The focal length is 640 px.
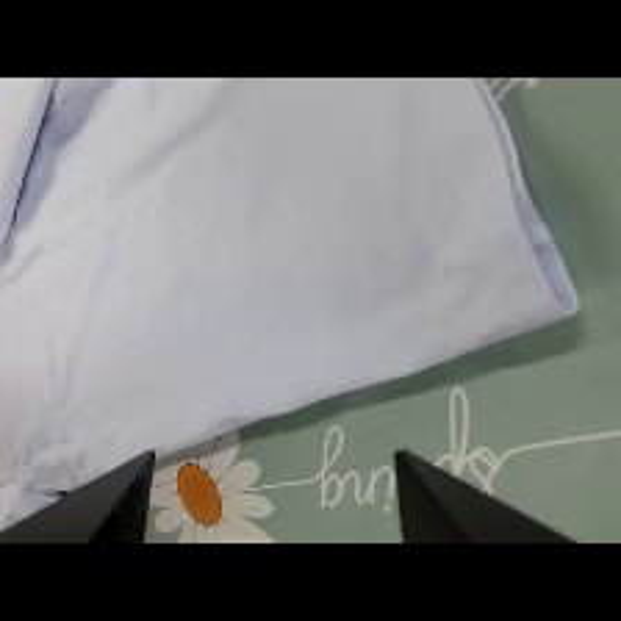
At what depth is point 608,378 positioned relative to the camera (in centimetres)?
20.5

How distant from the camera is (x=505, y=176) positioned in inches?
8.41

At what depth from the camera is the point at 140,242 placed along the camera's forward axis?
0.357m

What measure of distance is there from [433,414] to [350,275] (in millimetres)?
66

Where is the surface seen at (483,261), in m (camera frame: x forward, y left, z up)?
(0.226, -0.076, 0.030)

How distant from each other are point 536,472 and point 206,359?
17.6cm

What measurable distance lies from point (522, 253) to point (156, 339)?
0.216 metres

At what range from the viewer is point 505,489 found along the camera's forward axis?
24.2 cm

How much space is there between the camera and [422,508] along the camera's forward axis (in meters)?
0.172

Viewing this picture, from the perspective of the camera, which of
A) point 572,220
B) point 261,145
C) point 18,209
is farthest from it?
point 18,209

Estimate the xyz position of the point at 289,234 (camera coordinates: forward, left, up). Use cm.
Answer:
(28.3, -0.9, 4.9)

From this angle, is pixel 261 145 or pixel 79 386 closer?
pixel 261 145

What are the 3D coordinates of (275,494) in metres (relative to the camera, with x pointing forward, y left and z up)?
(0.332, -0.003, -0.078)

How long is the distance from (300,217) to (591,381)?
0.133 meters

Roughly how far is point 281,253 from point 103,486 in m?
0.155

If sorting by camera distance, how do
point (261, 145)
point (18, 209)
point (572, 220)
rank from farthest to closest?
point (18, 209), point (261, 145), point (572, 220)

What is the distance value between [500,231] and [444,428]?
0.081 metres

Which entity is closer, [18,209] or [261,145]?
[261,145]

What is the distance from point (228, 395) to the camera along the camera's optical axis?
33.6cm

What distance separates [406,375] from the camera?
259mm

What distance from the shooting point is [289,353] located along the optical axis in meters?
0.300

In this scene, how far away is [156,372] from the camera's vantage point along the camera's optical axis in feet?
1.232
